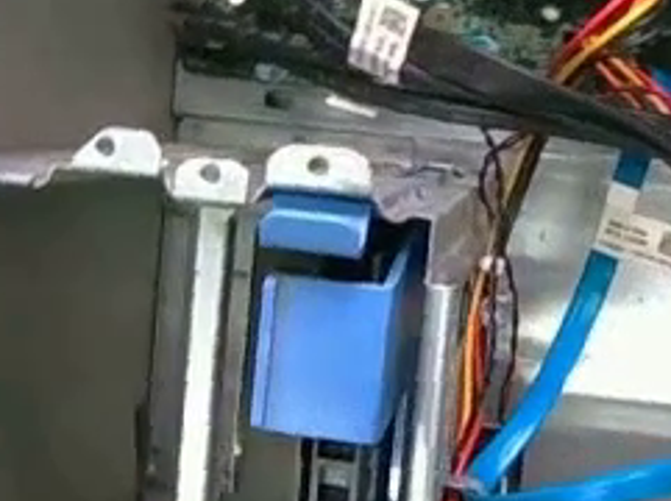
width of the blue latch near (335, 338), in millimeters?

27 millimeters or so.

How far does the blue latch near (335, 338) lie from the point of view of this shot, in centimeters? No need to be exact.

Its depth is about 18 centimeters.

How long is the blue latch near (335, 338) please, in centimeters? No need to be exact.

4 centimeters.

